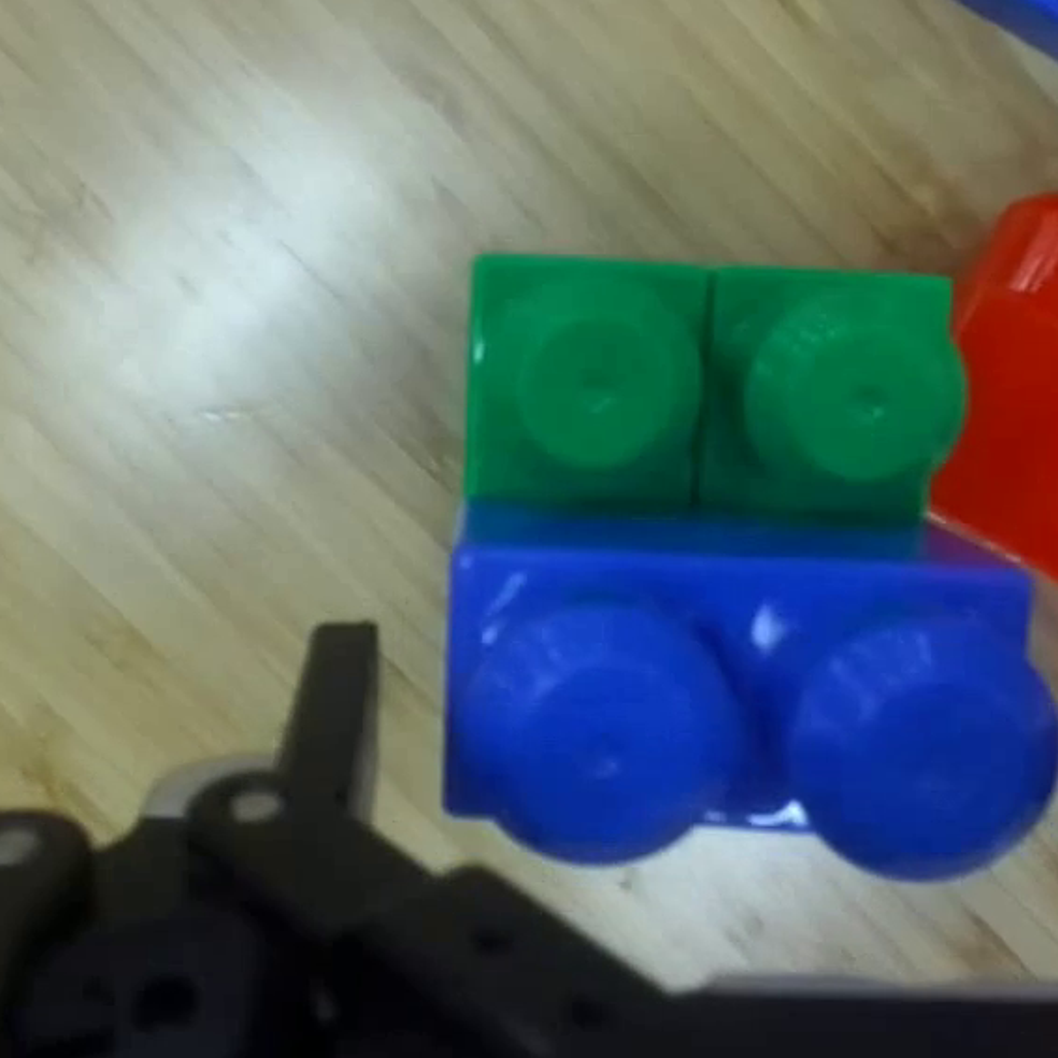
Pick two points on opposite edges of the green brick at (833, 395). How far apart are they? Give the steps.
Real size ≈ 3.2 cm
Opposite edges: (709, 389), (965, 402)
Size in the image = sqrt((965 - 709)^2 + (402 - 389)^2) = 256 px
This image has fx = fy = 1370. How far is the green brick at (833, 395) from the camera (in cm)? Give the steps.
Distance from the camera = focal length * real size / size in the image = 1370 * 3.2 / 256 = 17.1 cm
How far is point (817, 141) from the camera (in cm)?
25.2
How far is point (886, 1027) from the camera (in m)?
0.093
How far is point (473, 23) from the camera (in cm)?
24.9
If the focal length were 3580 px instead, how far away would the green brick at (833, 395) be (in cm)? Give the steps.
Distance from the camera = focal length * real size / size in the image = 3580 * 3.2 / 256 = 44.8 cm
